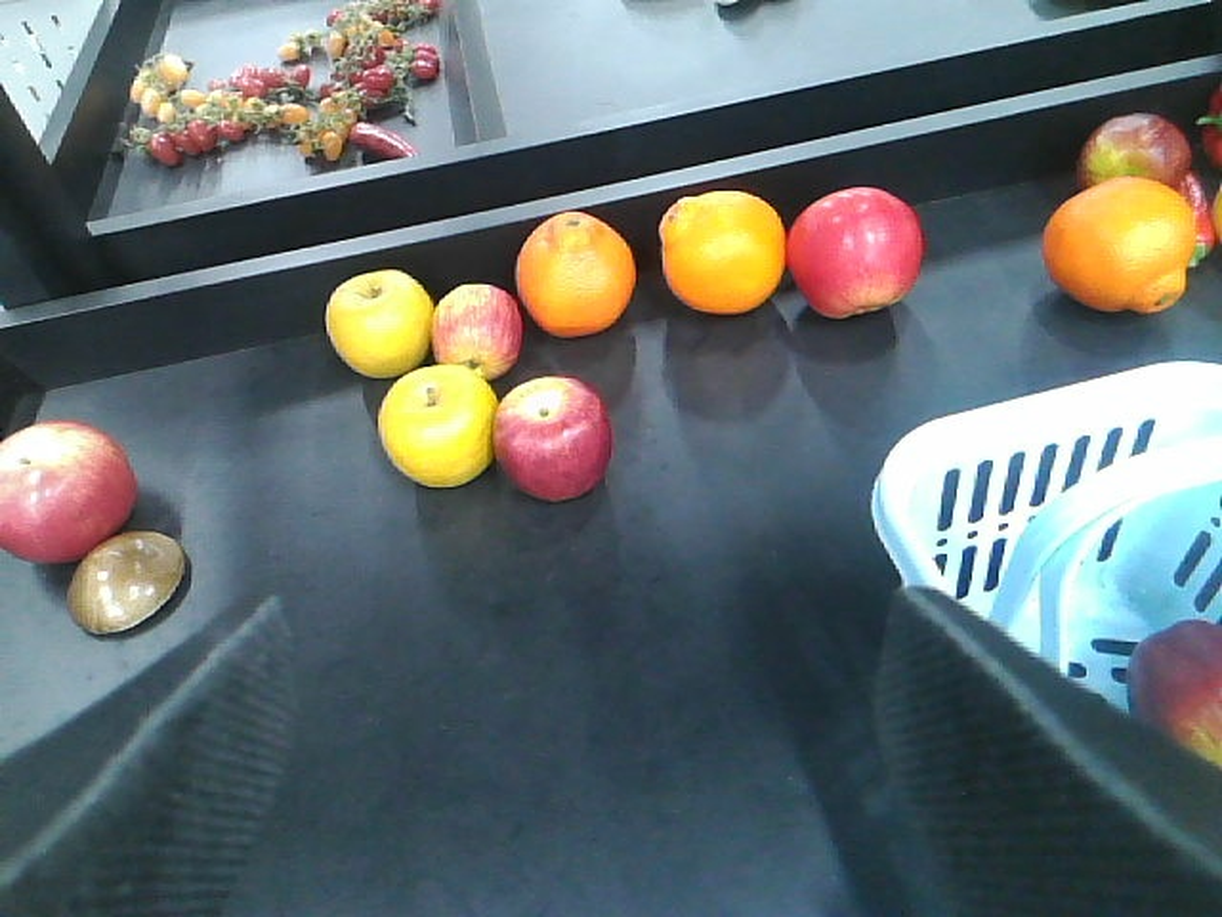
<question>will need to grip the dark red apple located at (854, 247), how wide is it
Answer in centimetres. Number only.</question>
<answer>9.4</answer>
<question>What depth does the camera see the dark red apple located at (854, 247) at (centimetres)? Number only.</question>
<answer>65.2</answer>
